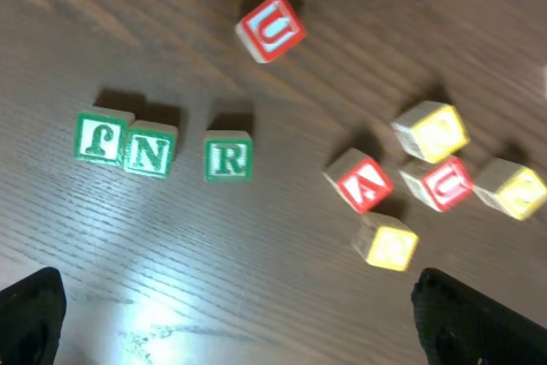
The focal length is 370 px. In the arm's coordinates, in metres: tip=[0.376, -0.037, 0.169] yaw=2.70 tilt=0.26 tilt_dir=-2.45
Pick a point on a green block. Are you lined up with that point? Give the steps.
Green block: at (229, 144)
Spot straight below the gripper: (208, 160)
Gap right in the picture ≈ 0.013 m
Gap up in the picture ≈ 0.010 m
Picture right, in the arm's axes = (cos(yaw), sin(yaw)) = (cos(2.70), sin(2.70)) = (-0.904, 0.427)
Picture up, in the arm's axes = (-sin(yaw), cos(yaw)) = (-0.427, -0.904)
Move = gap right × picture right + gap up × picture up = 0.013 × (-0.904, 0.427) + 0.010 × (-0.427, -0.904) = (-0.016, -0.003) m
Goal = tip + move = (0.376, -0.037) + (-0.016, -0.003) = (0.360, -0.040) m
Length of the move = √((-0.016)² + (-0.003)²) = 0.016 m
Lined up (within 0.02 m)? 0.016 < 0.02, so yes
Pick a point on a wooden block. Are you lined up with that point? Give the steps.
Wooden block: at (429, 128)
Spot straight below the gripper: (208, 160)
Gap right in the picture ≈ 0.147 m
Gap up in the picture ≈ 0.021 m
Picture right, in the arm's axes = (cos(yaw), sin(yaw)) = (cos(2.70), sin(2.70)) = (-0.904, 0.427)
Picture up, in the arm's axes = (-sin(yaw), cos(yaw)) = (-0.427, -0.904)
Move = gap right × picture right + gap up × picture up = 0.147 × (-0.904, 0.427) + 0.021 × (-0.427, -0.904) = (-0.142, 0.044) m
Goal = tip + move = (0.376, -0.037) + (-0.142, 0.044) = (0.234, 0.007) m
Length of the move = √((-0.142)² + 0.044²) = 0.149 m
Lined up (within 0.02 m)? 0.149 ≥ 0.02, so no
